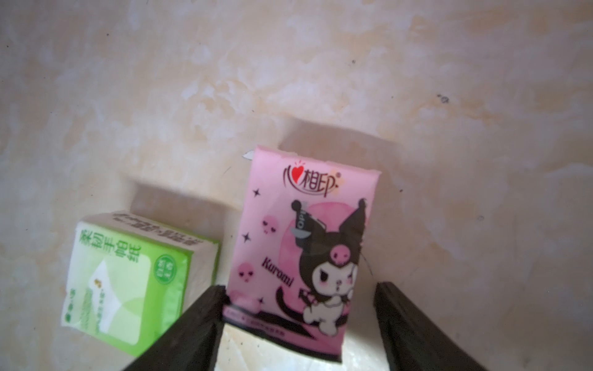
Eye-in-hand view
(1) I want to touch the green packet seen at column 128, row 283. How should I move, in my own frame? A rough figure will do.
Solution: 82 mm to the left, 4 mm up, 6 mm forward
